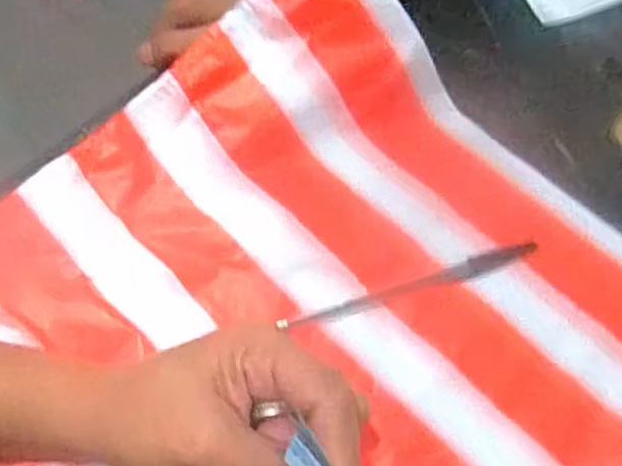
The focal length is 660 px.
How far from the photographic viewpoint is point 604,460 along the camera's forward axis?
34.6 centimetres

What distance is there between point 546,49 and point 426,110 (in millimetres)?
117

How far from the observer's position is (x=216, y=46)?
37.2 centimetres

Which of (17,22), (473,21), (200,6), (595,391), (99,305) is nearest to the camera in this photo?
(99,305)

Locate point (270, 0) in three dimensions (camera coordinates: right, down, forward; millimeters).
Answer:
(-24, -126, 373)

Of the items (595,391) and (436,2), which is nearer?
(595,391)

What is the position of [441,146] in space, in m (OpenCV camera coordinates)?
(0.073, -0.048, 0.401)

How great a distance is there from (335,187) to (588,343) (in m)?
0.156

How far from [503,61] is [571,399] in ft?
0.722

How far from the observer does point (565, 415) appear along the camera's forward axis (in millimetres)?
355

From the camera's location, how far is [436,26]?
471 mm

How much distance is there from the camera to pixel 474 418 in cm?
34.4

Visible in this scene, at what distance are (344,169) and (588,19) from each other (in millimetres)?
208

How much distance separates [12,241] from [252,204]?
13.2 cm

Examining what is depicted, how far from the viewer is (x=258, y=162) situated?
1.253 ft

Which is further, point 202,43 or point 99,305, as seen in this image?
point 202,43

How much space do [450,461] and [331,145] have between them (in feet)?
0.593

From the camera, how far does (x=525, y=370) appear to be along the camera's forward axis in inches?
14.30

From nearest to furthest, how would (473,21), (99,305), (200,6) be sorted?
(99,305), (200,6), (473,21)

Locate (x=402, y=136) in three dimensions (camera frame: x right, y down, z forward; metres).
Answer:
(0.051, -0.055, 0.401)

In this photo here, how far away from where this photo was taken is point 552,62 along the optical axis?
0.461 meters

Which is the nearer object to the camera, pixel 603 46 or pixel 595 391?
pixel 595 391

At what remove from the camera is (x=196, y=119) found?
37.5 centimetres
